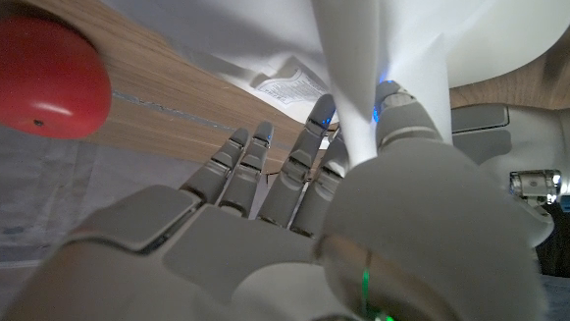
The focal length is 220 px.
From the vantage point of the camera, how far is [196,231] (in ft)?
0.206

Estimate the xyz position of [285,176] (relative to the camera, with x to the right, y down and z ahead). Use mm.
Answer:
(0, 8, 123)

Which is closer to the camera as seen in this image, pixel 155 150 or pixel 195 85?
pixel 195 85

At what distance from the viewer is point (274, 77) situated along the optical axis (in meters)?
0.190

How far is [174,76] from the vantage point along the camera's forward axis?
0.713ft

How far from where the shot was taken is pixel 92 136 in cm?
38.4

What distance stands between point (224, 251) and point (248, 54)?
14.7 cm

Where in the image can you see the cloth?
(384, 52)

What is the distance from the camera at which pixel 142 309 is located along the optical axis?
4.4 cm

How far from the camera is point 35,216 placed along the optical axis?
346 millimetres

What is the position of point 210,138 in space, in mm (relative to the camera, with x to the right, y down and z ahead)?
(-136, -35, 394)

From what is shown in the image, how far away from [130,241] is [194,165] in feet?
1.754

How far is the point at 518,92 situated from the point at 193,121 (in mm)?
402

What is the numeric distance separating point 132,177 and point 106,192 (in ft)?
0.173

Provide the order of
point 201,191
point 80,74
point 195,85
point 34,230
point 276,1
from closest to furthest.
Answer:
point 201,191 < point 276,1 < point 80,74 < point 195,85 < point 34,230

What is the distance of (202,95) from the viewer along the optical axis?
0.253 metres

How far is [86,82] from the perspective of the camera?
0.157 m

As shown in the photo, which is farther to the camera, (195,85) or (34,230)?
(34,230)
